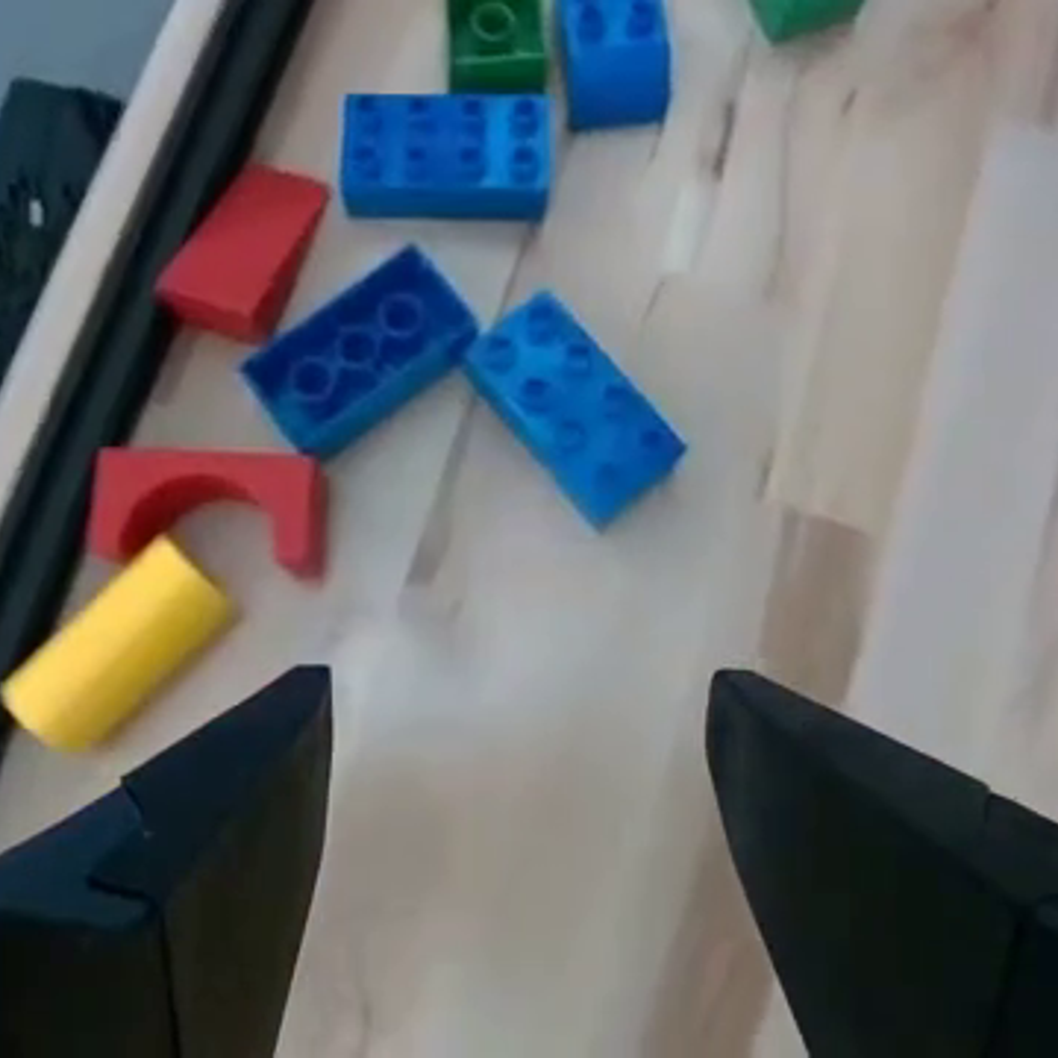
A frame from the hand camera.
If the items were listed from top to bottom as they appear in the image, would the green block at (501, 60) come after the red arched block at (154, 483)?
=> no
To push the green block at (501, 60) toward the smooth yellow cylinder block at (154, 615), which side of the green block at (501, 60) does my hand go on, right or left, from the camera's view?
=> right
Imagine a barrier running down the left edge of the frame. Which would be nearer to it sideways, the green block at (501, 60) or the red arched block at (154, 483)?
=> the red arched block
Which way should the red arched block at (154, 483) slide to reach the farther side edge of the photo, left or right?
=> right
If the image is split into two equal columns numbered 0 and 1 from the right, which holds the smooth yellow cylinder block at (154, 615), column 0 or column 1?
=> column 1
